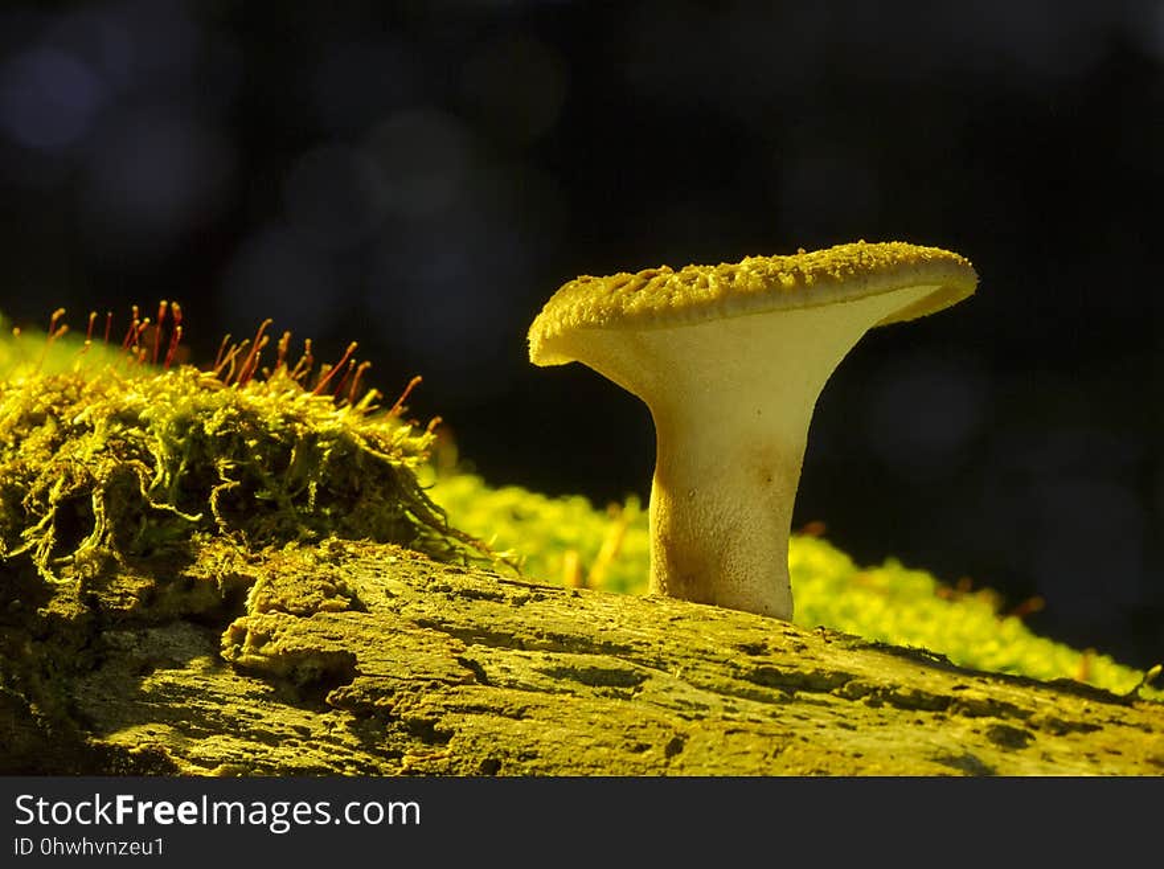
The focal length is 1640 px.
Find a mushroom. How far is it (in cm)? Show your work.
Pixel: (736, 392)
Edges: (652, 590), (839, 245)
Size in pixels = sqrt((839 - 652)**2 + (590 - 245)**2) = 392 px
Real size ~ 4.6 cm
Depth = focal length * real size / size in pixels = 1640 * 4.6 / 392 = 19.2 cm
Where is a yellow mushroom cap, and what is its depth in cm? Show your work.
Pixel: (748, 292)
Edges: (537, 316), (970, 265)
Size in pixels = sqrt((970 - 537)**2 + (316 - 265)**2) = 436 px
Real size ~ 4.7 cm
Depth = focal length * real size / size in pixels = 1640 * 4.7 / 436 = 17.7 cm
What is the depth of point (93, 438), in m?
0.191
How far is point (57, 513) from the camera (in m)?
0.187
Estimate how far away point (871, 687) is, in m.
0.171
